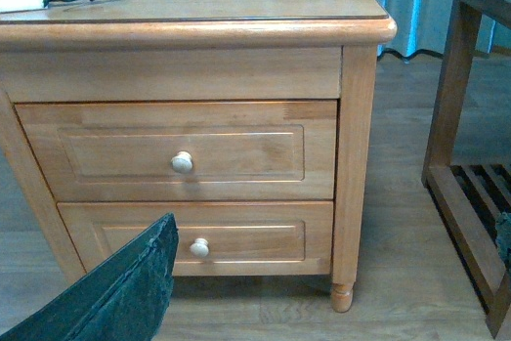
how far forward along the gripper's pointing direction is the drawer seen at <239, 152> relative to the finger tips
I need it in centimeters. 32.4 cm
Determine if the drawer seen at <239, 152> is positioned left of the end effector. yes
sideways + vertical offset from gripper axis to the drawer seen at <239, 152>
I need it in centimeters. 8.0 cm to the left and 18.5 cm down
